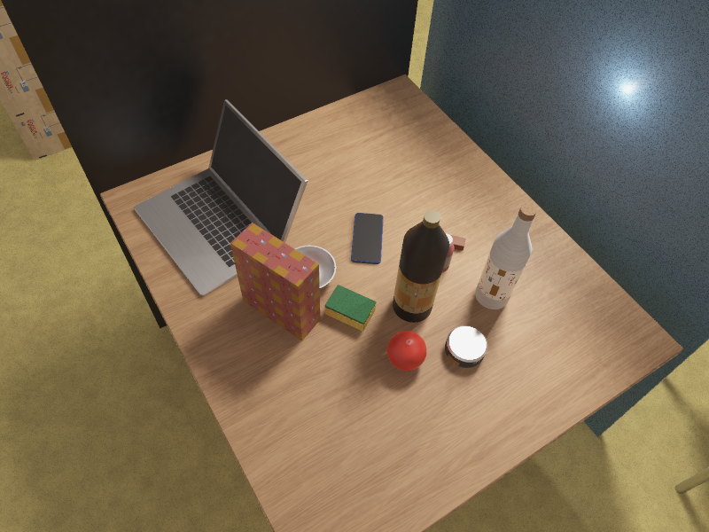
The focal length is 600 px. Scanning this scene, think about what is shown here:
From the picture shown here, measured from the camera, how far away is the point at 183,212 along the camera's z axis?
1.44m

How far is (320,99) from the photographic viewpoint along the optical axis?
166.3 centimetres

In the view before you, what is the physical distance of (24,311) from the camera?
2.06m

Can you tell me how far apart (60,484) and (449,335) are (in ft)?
4.13

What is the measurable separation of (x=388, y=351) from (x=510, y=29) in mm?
835

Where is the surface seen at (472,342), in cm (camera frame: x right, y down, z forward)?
(24.5, 15.9, 124.7)

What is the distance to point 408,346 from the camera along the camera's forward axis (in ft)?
3.92

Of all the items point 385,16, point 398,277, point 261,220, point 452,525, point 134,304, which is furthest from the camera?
point 134,304

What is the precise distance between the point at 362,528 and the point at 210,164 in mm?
927

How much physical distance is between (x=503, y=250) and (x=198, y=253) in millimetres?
677

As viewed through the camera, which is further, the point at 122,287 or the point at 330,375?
the point at 122,287

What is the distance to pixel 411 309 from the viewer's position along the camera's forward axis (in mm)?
1266

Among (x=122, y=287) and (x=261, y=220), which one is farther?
(x=122, y=287)

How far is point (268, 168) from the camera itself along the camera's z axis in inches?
53.27

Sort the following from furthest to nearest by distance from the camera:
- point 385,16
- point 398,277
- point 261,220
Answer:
point 385,16 → point 261,220 → point 398,277

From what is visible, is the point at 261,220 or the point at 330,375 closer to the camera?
the point at 330,375

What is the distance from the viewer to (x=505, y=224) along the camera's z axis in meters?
1.47

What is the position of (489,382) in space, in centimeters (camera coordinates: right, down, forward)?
(27.7, 23.9, 123.6)

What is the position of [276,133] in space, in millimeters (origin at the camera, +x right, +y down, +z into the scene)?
(-211, -356, 1621)

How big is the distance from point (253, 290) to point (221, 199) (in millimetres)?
331

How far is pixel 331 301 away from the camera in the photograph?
1.29 m

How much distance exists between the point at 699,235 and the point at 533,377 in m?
0.45

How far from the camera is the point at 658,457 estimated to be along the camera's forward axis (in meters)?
1.86
